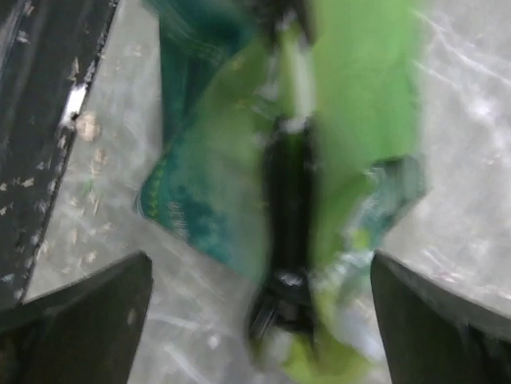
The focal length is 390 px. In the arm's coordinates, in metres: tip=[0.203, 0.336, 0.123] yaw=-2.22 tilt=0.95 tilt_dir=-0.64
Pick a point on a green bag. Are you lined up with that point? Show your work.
Green bag: at (221, 78)
Spot straight below the gripper: (271, 254)
Error right in the picture: about -0.011 m
Error up in the picture: about 0.061 m
Picture right, in the arm's axes = (cos(yaw), sin(yaw)) = (cos(-2.22), sin(-2.22)) = (-0.605, -0.797)
Picture up, in the arm's axes = (-sin(yaw), cos(yaw)) = (0.797, -0.605)
Move = error right * picture right + error up * picture up = -0.011 * (-0.605, -0.797) + 0.061 * (0.797, -0.605) = (0.055, -0.028) m
New position = tip + move = (0.203, 0.336) + (0.055, -0.028) = (0.258, 0.308) m
Length of the move = sqrt(0.055^2 + (-0.028)^2) = 0.062 m
Lined up (within 0.02 m)? 0.062 >= 0.02, so no
